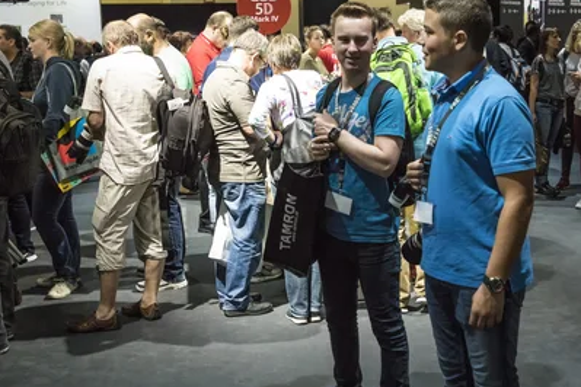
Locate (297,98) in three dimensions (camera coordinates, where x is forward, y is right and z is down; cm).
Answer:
(379, 4, -46)

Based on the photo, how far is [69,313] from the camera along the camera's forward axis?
14.8ft

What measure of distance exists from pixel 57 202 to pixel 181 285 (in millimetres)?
896

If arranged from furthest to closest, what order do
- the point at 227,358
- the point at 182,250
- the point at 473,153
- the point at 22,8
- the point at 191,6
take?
the point at 191,6
the point at 22,8
the point at 182,250
the point at 227,358
the point at 473,153

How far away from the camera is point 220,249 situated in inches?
170

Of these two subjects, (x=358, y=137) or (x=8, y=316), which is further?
(x=8, y=316)

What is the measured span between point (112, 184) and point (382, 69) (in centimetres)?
146

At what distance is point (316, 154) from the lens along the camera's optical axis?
2591 millimetres

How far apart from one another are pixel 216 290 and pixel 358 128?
7.98ft

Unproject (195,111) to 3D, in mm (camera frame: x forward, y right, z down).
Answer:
(4004, -482, -420)

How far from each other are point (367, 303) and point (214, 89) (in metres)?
1.84

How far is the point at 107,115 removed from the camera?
156 inches

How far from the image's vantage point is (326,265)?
2.78m

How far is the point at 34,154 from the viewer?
3738 millimetres

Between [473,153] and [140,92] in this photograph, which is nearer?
[473,153]

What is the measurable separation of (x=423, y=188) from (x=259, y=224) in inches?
81.0

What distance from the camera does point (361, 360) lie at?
3.62 metres

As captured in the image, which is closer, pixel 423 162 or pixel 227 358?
pixel 423 162

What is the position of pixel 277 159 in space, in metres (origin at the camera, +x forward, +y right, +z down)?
(4.05, -0.07, -0.18)

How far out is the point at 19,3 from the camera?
16.0 metres

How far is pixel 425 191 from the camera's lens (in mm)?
2255

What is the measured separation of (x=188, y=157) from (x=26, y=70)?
253 centimetres

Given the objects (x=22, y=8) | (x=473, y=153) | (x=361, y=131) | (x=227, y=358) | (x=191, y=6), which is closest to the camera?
(x=473, y=153)
